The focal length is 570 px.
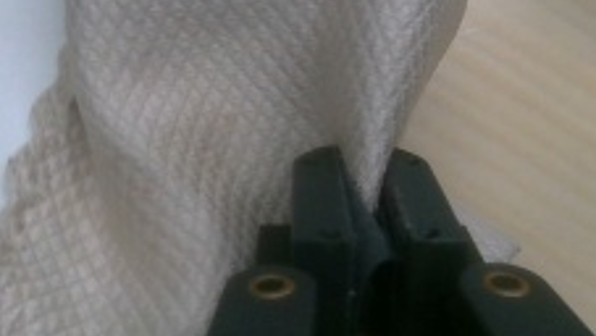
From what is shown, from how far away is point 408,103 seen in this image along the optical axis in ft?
0.31

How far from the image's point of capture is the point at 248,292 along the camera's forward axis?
67mm

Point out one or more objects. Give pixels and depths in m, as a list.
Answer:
- bunched beige cloth (258,9): 0.097 m

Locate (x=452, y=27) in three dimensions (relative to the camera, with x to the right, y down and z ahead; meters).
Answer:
(0.028, -0.026, 0.103)

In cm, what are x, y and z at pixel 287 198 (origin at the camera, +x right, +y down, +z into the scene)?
(-0.2, 0.5, 9.8)

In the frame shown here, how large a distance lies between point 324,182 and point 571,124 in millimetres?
112

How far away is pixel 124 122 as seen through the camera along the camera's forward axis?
97 mm

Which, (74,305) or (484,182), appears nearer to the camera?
(74,305)

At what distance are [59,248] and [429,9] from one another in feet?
0.23

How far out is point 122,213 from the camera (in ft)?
0.32

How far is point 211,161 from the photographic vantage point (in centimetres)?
9.9

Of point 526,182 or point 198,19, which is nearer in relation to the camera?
point 198,19

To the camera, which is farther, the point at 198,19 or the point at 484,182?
the point at 484,182

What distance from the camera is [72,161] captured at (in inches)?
3.86

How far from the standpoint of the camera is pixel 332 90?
3.75 inches

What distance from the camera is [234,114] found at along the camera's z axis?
0.329ft

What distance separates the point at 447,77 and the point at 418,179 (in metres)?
0.08

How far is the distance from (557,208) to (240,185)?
98 mm
